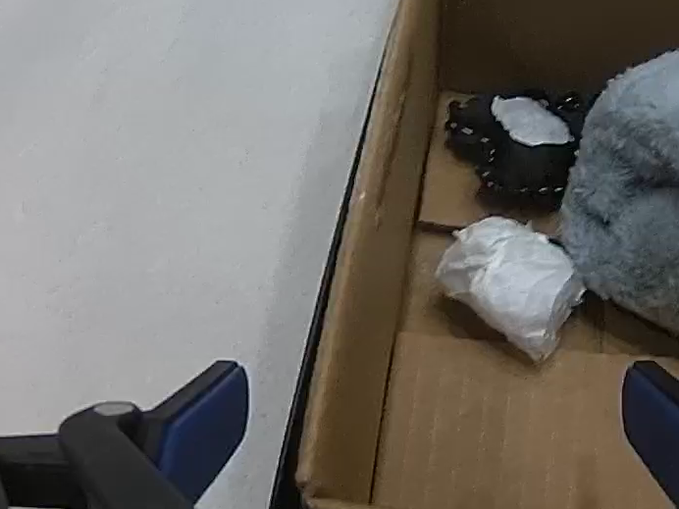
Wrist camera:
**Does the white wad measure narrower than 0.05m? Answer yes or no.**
Yes

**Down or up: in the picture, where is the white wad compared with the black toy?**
down

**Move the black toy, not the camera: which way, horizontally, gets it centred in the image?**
left

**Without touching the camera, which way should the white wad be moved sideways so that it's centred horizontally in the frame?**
left

